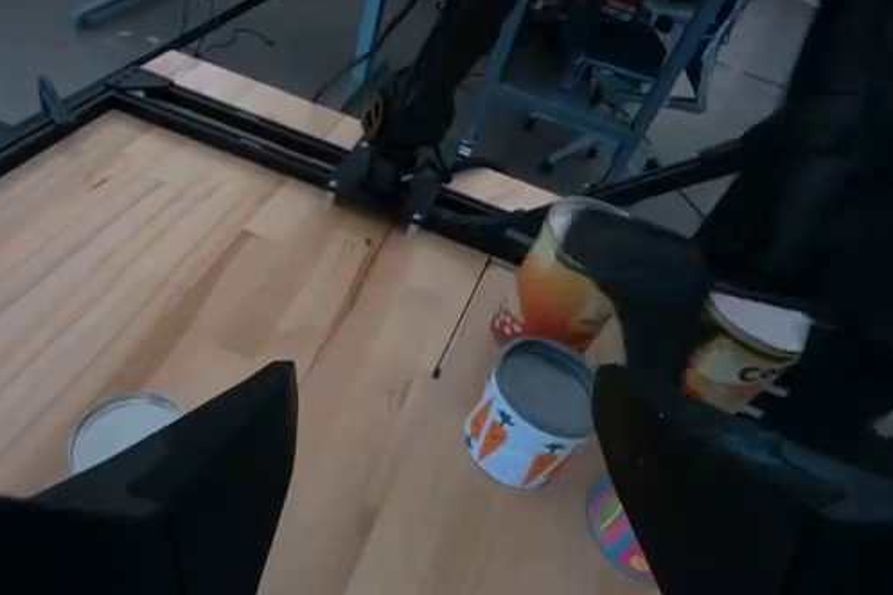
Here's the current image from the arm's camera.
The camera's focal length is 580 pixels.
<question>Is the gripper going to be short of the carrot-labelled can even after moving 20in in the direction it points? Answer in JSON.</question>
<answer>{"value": false}</answer>
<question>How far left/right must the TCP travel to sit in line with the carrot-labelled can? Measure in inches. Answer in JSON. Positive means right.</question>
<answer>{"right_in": 2.1}</answer>
